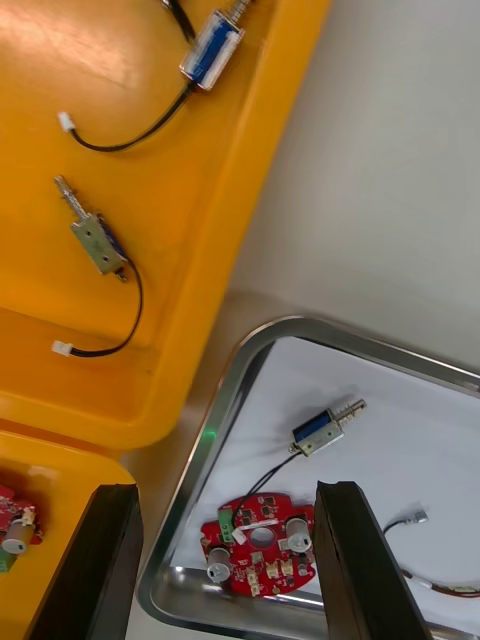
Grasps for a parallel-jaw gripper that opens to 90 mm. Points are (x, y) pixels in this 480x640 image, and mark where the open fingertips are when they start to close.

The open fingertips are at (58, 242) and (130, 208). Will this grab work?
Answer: Yes

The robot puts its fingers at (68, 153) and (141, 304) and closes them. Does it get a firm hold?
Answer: No

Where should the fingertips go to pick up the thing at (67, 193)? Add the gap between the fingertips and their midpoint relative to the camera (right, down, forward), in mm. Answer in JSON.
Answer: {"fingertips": [[72, 254], [129, 219]], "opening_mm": 37, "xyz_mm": [-69, -39, 210]}

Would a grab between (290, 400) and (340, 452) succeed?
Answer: Yes

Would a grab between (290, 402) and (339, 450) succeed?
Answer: Yes

